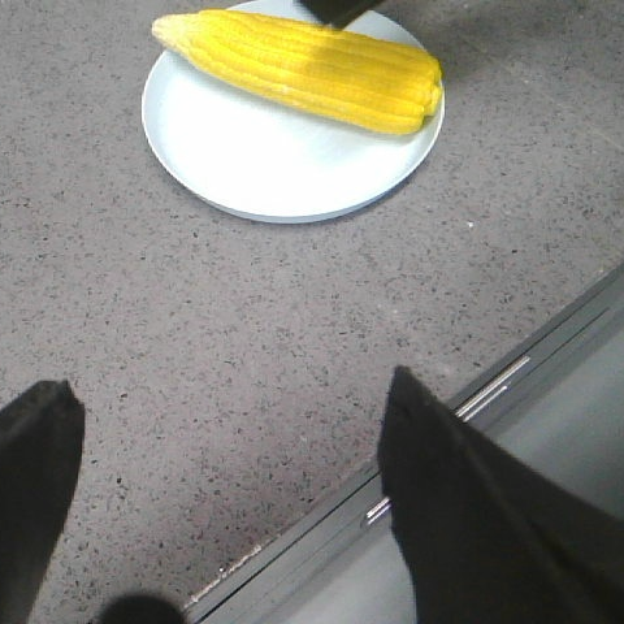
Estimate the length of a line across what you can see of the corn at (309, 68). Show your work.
Real size: about 18.5 cm
Edges: (152, 31), (439, 99)
Size in pixels = sqrt((439 - 152)^2 + (99 - 31)^2) = 295 px
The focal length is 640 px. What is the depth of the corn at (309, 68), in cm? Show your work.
Distance = focal length * real size / size in pixels = 640 * 18.5 / 295 = 40.1 cm
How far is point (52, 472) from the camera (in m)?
0.104
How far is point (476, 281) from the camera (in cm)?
34.4
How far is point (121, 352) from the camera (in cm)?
33.7
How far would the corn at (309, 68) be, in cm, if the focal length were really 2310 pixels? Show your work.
Distance = focal length * real size / size in pixels = 2310 * 18.5 / 295 = 144.9 cm
